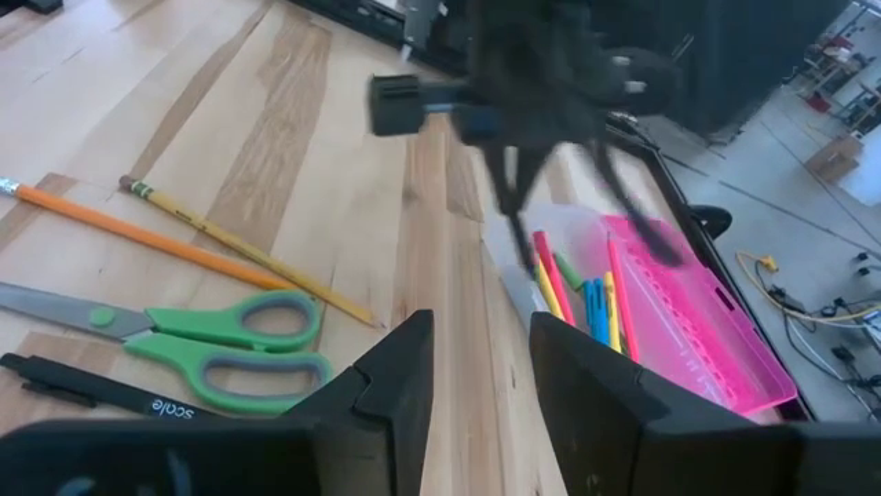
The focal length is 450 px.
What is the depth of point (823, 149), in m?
4.347
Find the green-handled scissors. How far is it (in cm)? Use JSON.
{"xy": [185, 338], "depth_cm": 23.4}
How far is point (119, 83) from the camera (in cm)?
33.5
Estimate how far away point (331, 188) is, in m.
0.362
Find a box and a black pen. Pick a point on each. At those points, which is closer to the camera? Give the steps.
Box: at (833, 160), depth ≈ 428.4 cm
Black pen: at (59, 380), depth ≈ 19.7 cm
Compare the depths: 19.7 < 428.4
Closer to the camera: black pen
